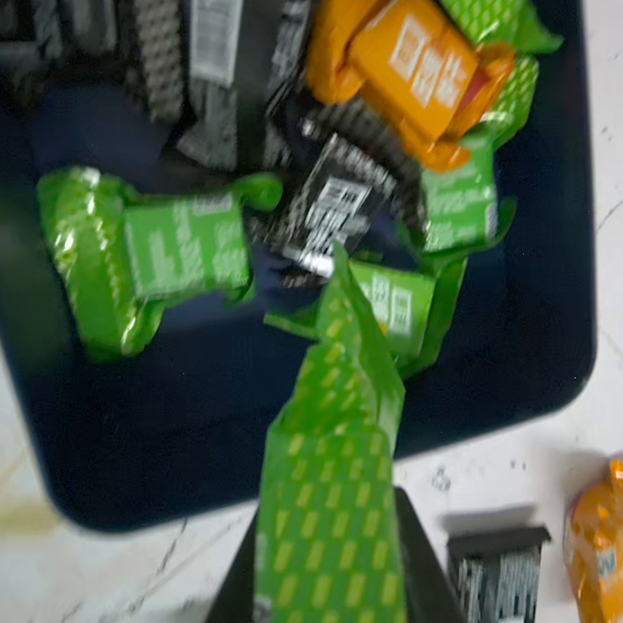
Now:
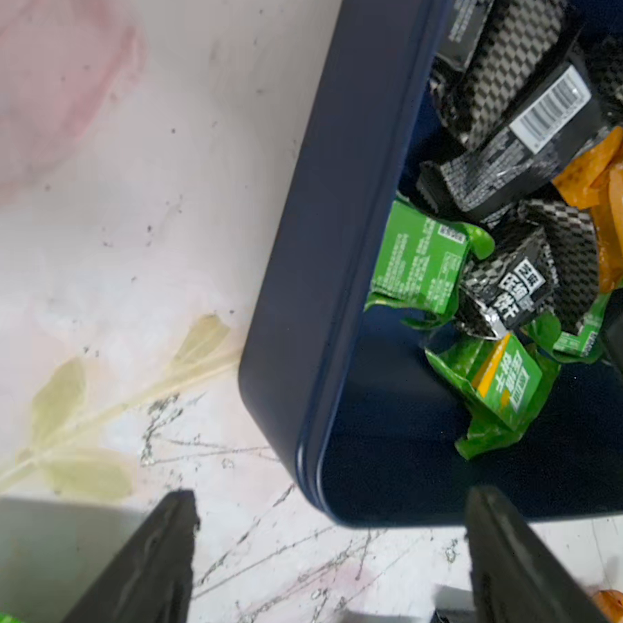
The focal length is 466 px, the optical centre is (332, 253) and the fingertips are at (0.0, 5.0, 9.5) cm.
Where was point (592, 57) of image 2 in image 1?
out of view
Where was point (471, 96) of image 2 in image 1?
[143, 67]
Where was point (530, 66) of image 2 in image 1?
out of view
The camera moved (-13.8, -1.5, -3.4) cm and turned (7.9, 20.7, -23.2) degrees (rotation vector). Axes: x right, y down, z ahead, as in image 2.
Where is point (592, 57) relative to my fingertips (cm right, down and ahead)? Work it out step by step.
Match in image 1: out of view, so can't triangulate
Estimated depth ~ 19.6 cm
Right of the camera ~ 11.0 cm
Down from the camera ~ -7.7 cm
From the fingertips = (right, down, depth) - fingertips = (11.0, -7.7, 19.6) - (0.0, 5.0, 9.5) = (11.0, -12.7, 10.1) cm
Between the fingers? no
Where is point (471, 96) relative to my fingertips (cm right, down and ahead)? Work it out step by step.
Match in image 1: (143, 67)
Lens distortion: small
Corrected for the turn = (143, 67) rotated by (-7.9, -20.7, 23.2) degrees = (28, 4)
Parallax in x = 28 - 471 = -443 px
Pixels from centre = 28 - 332 = -304 px
Depth = (focal length * move right - pixels from centre * move ahead) / parallax = (466 * (-13.8) - (-304) * (-3.4)) / (-443) = (-6430.8 - 1033.6) / (-443) = -7464.4 / (-443) = 16.8 cm
Right of the camera ~ 5.0 cm
Down from the camera ~ -5.3 cm
From the fingertips = (right, down, depth) - fingertips = (5.0, -5.3, 16.8) - (0.0, 5.0, 9.5) = (5.0, -10.3, 7.3) cm
Between the fingers? no
